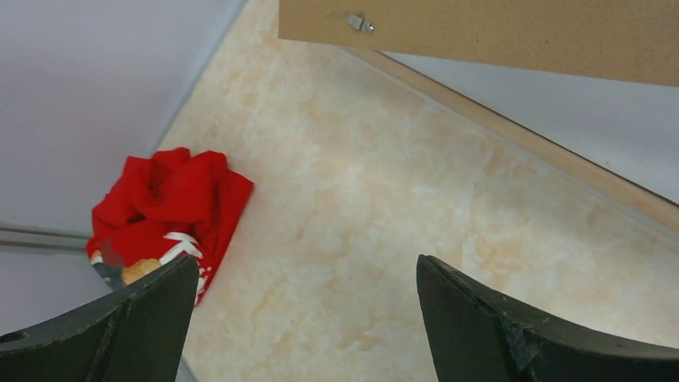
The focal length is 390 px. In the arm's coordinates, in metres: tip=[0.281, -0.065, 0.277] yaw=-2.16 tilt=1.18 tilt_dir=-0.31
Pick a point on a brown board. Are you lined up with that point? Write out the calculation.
Brown board: at (608, 39)
Spot straight below the gripper: (459, 289)
Error right in the image ~ 0.116 m
Error up in the image ~ 0.114 m
Image right, in the arm's axes = (cos(yaw), sin(yaw)) = (cos(-2.16), sin(-2.16)) = (-0.556, -0.831)
Image up, in the arm's axes = (-sin(yaw), cos(yaw)) = (0.831, -0.556)
Move = error right * image right + error up * image up = 0.116 * (-0.556, -0.831) + 0.114 * (0.831, -0.556) = (0.030, -0.160) m
New position = tip + move = (0.281, -0.065) + (0.030, -0.160) = (0.311, -0.225) m
Length of the move = sqrt(0.030**2 + (-0.160)**2) = 0.163 m
Lined up (within 0.02 m)? 0.163 >= 0.02, so no
